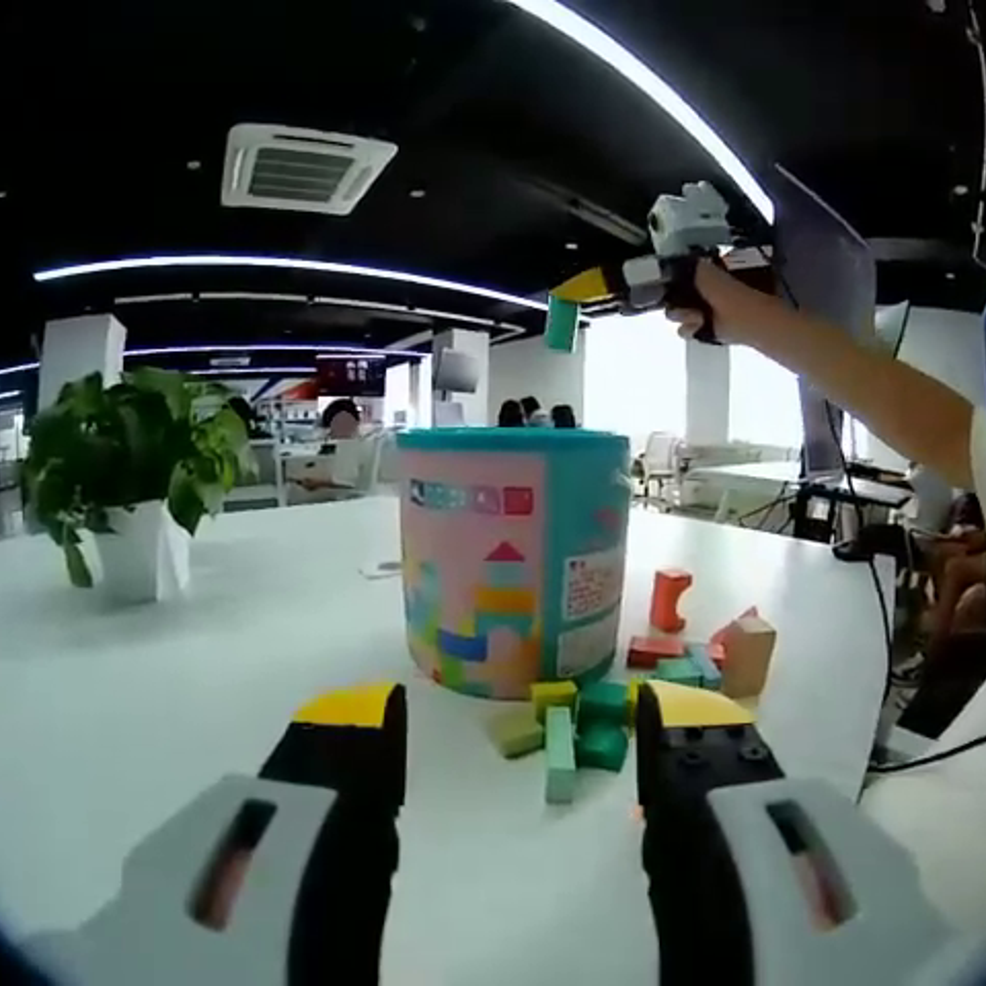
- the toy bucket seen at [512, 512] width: 17.1 centimetres
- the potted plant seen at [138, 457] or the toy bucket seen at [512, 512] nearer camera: the toy bucket
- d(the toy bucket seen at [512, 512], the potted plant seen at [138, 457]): 40.8 centimetres
